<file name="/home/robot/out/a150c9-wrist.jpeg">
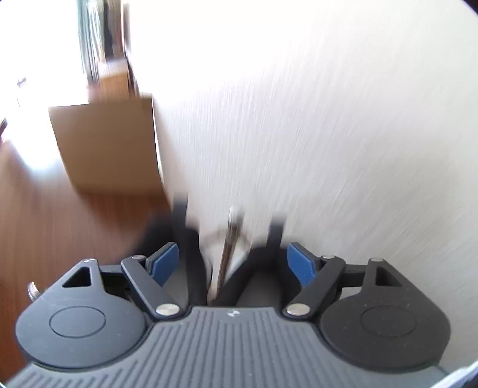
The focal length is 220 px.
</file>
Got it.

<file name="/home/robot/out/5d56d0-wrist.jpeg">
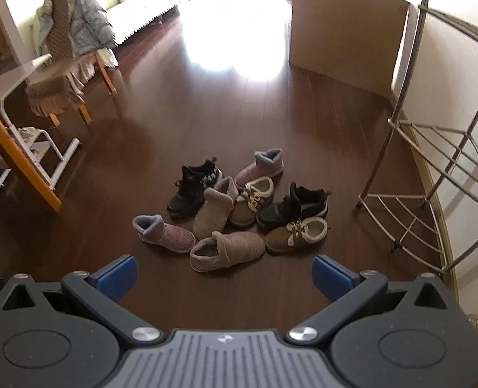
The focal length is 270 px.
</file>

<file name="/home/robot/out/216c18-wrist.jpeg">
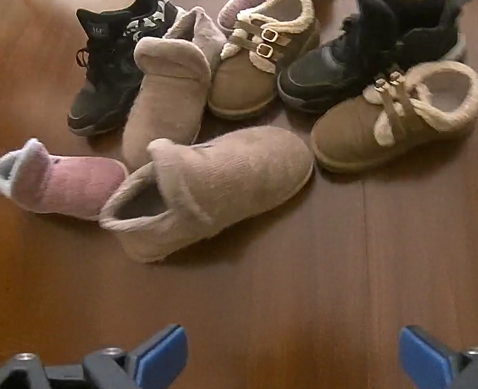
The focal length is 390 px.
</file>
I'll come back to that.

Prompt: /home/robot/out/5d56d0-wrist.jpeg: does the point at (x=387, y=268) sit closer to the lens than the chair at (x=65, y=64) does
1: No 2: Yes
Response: 2

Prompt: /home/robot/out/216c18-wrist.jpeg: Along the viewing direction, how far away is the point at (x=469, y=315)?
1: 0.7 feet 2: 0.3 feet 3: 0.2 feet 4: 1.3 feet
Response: 4

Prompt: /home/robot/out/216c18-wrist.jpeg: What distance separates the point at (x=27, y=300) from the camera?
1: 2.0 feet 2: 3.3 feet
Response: 1

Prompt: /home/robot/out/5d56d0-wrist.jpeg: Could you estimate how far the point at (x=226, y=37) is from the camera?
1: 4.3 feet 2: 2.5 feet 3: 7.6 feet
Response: 3

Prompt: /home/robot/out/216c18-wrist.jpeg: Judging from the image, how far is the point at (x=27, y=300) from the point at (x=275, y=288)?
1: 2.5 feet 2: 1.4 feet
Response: 2

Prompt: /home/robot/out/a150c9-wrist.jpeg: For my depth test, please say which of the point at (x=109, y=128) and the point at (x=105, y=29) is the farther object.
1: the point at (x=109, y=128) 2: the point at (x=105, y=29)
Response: 2

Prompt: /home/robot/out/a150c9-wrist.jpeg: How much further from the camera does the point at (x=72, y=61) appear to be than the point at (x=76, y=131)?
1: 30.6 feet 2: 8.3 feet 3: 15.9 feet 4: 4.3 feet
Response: 4

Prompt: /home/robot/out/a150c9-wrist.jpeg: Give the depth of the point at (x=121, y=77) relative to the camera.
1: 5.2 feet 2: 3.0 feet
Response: 1

